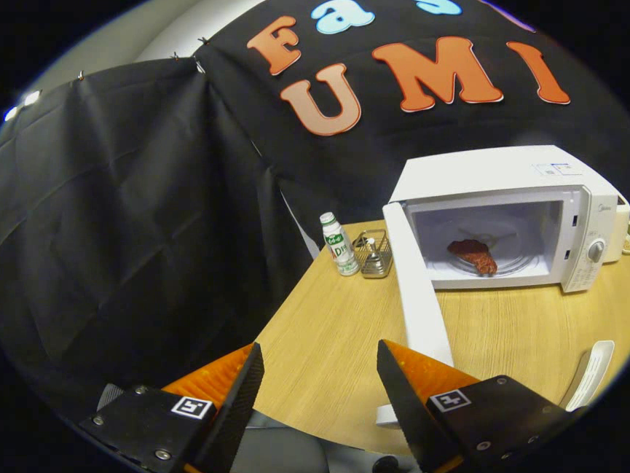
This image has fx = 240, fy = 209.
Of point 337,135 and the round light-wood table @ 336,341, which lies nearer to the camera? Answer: round light-wood table @ 336,341
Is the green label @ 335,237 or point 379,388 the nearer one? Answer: point 379,388
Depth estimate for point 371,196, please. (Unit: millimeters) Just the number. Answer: 928
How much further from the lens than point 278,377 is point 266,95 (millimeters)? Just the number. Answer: 388
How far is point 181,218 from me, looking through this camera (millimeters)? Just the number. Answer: 735
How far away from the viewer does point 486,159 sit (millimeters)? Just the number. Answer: 378
